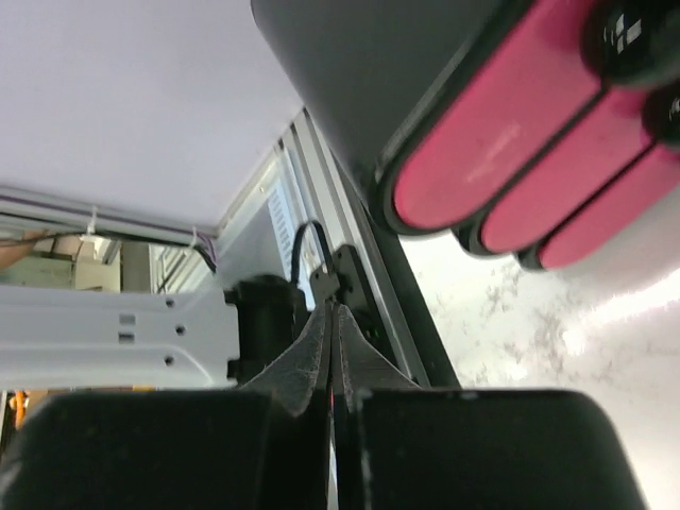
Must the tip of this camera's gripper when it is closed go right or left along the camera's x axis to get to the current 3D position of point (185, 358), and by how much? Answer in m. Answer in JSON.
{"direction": "left", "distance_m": 0.089}

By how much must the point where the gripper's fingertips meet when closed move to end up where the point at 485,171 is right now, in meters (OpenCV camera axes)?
(0.054, -0.051, -0.003)

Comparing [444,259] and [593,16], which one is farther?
[444,259]

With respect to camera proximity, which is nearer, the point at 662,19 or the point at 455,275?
the point at 662,19

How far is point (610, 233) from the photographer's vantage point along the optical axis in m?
0.220

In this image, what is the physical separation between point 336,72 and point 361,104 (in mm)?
23

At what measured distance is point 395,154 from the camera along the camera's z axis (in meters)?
0.130

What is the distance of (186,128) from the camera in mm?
514

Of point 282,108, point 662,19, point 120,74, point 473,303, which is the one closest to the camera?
point 662,19

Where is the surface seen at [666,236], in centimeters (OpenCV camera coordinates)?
(18.0, -1.1, 22.5)

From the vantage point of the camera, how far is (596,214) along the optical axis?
0.641ft

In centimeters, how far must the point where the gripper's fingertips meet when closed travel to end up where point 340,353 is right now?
5.0

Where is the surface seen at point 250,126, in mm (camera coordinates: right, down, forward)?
(-114, -168, 539)

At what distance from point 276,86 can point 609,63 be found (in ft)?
1.443

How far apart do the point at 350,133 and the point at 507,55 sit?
55mm

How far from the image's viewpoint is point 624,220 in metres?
0.211

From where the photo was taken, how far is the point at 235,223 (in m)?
0.634

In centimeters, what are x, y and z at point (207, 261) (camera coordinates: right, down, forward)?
(-20.7, 0.9, 65.9)

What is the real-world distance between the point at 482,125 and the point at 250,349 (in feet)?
0.665

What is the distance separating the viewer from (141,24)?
402 mm

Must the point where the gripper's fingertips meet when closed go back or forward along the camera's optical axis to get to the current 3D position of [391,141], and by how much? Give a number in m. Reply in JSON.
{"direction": "back", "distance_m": 0.019}

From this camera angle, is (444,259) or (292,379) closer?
(292,379)

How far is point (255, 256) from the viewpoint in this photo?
1.873 feet

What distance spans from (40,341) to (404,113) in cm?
20.7

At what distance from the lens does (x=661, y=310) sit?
0.729 ft

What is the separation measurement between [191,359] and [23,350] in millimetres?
83

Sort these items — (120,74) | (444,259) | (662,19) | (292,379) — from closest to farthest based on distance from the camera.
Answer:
(292,379), (662,19), (444,259), (120,74)
